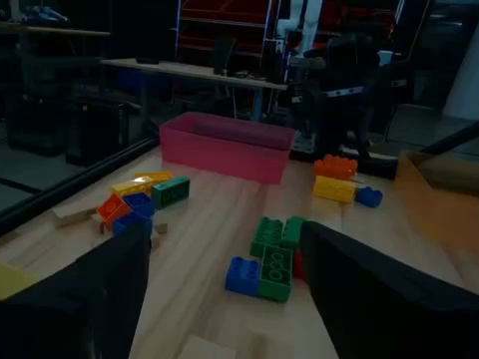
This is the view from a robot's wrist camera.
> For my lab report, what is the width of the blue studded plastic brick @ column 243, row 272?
3.2 cm
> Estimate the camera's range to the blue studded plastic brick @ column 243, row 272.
33.1 cm
